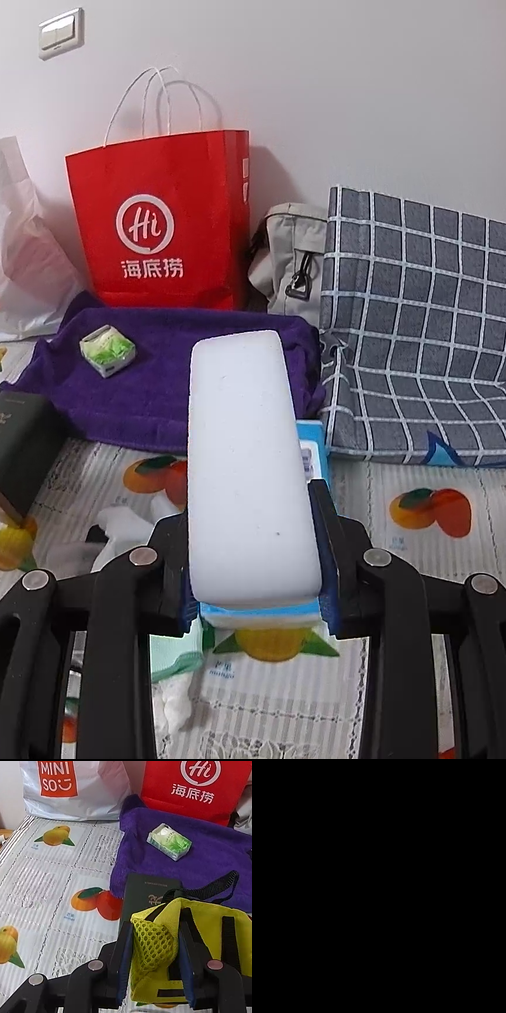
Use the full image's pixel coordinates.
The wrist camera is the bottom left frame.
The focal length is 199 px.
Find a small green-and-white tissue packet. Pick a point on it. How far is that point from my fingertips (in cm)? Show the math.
Where the fingertips would meet: pixel (153, 928), depth ≈ 13.1 cm
Small green-and-white tissue packet: pixel (169, 844), depth ≈ 38.0 cm
Ahead = object depth − fingertip depth = 38.0 − 13.1 = 24.9 cm
Right of the fingertips ≈ 3.0 cm
Down from the fingertips ≈ -9.8 cm
Straight-line distance = √(ahead² + right² + down²) = √(24.9² + 3.0² + (-9.8)²) = 26.9 cm
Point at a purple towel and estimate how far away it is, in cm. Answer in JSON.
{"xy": [190, 859], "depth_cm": 39.6}
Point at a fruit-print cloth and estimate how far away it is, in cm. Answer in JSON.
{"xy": [34, 879], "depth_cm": 29.8}
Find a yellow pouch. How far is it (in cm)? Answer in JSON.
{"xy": [211, 927], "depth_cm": 13.9}
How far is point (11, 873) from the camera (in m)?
0.292
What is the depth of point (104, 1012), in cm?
20.0
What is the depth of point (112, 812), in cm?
40.6
